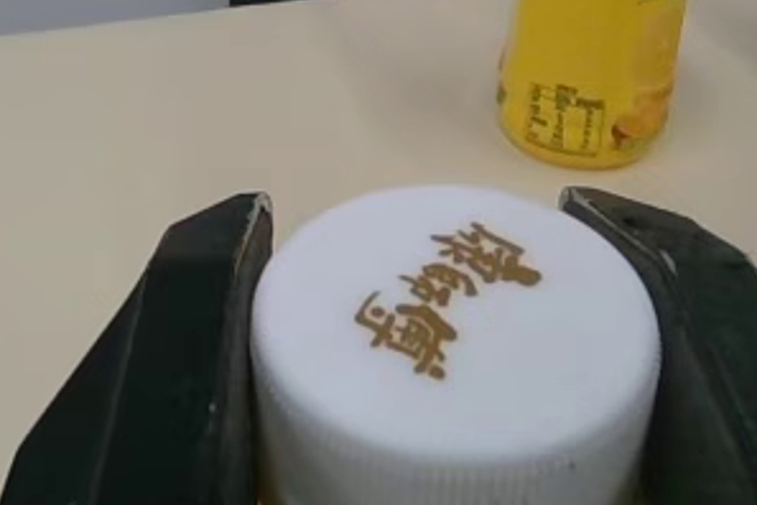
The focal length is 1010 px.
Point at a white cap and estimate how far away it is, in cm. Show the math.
Pixel: (460, 345)
Endpoints: (258, 408), (648, 408)
Span in the image = 648 - 258 = 390 px
Real span ≈ 2.7 cm
Depth = focal length * real span / span in the image = 1010 * 2.7 / 390 = 7.0 cm
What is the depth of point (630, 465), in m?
0.071
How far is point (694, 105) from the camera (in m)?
0.398
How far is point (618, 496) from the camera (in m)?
0.071
